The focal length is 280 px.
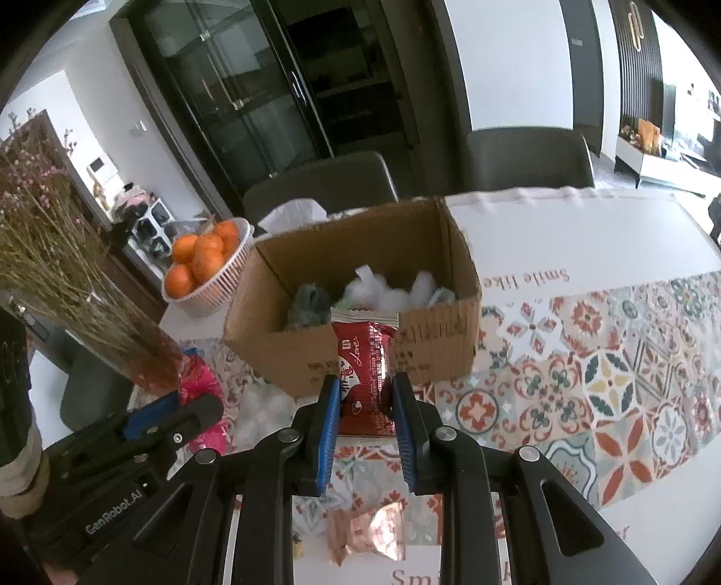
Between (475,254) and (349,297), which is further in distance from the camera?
(475,254)

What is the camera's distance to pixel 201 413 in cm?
12.3

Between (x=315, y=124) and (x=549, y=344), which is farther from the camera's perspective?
(x=315, y=124)

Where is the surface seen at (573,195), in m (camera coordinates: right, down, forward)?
(0.455, -0.250, 0.438)

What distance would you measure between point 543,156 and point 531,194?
14.0cm

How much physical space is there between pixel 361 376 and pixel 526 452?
0.236ft

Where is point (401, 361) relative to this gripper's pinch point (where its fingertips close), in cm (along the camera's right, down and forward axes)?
(3.4, 1.3, 13.2)

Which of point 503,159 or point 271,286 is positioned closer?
point 271,286

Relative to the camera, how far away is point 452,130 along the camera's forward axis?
4.049 ft

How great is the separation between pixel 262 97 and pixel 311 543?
1.64 meters

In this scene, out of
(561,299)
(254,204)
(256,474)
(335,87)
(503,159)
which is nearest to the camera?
(256,474)

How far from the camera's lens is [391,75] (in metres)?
1.05

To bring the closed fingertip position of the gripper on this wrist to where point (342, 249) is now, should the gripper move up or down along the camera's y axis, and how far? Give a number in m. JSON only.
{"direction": "up", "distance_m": 0.109}

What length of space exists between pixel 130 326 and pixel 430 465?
469 mm

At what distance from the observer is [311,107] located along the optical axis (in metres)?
1.09

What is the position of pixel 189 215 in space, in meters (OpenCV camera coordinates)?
(-1.147, -0.618, 1.487)

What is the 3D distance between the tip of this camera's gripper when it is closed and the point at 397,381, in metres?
0.02

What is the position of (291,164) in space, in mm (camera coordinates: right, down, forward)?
(-413, -819, 1373)

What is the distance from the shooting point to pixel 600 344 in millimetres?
263

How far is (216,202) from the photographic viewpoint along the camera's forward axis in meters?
1.47

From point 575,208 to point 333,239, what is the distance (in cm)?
49.1

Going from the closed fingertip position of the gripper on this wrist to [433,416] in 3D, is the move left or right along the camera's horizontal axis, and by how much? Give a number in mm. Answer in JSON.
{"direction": "right", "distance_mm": 23}

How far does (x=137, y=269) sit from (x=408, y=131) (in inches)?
77.66

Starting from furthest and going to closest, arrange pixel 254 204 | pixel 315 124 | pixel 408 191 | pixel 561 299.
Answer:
1. pixel 408 191
2. pixel 315 124
3. pixel 254 204
4. pixel 561 299

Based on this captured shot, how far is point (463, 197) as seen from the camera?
1.686 feet

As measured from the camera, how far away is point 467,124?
1028 mm

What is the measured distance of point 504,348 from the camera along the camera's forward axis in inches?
12.22
